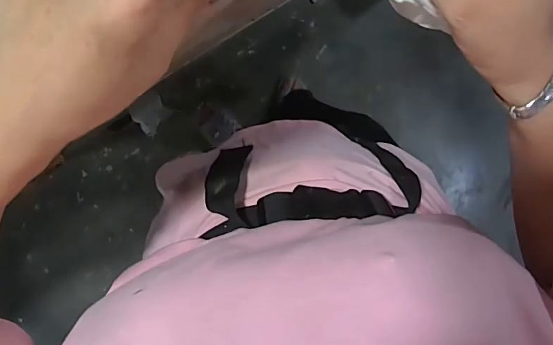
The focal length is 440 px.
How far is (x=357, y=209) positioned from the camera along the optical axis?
1.062 feet

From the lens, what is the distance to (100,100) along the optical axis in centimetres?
15.5

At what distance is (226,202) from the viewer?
33.7cm

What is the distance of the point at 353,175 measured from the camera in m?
0.368

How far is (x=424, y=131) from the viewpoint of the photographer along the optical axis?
1.430 metres

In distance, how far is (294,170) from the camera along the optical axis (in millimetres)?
363

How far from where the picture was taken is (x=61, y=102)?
15.0cm

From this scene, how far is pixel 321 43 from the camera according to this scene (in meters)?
1.322

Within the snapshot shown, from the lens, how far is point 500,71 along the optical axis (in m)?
0.193
